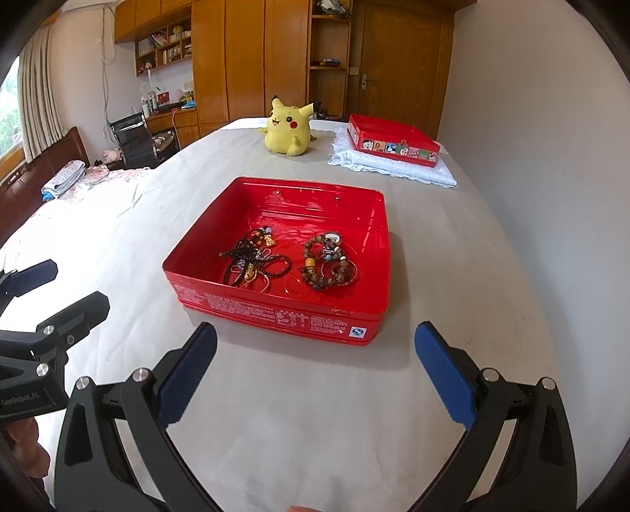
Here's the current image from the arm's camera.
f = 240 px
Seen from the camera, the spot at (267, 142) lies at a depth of 60.5 cm.
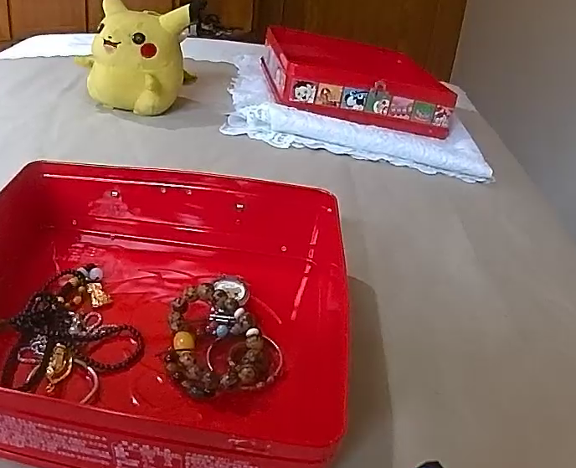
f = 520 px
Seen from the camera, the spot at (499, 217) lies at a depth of 56.8 cm.
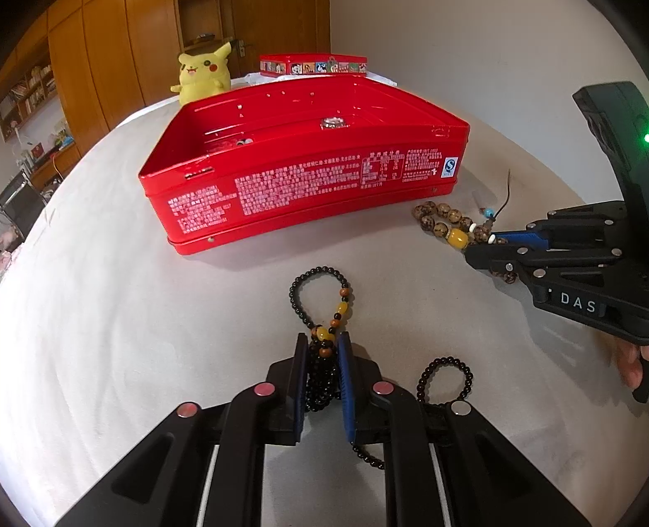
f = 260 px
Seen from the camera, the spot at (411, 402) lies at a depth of 6.8 cm.
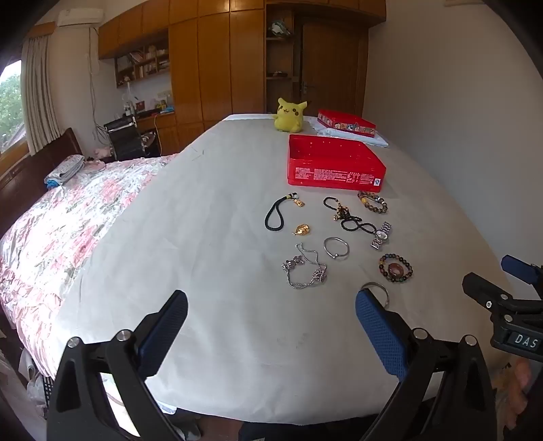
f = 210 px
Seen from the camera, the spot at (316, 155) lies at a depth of 64.6 cm.
